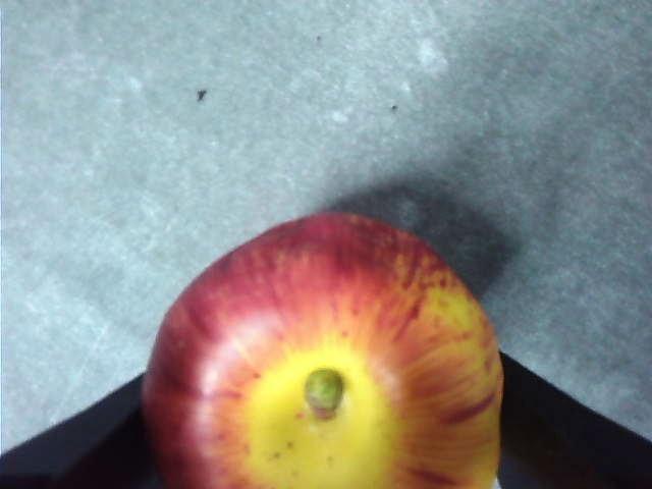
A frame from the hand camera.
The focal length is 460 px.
From where this photo was taken, how far away is the apple in cm?
Answer:
Its depth is about 8 cm.
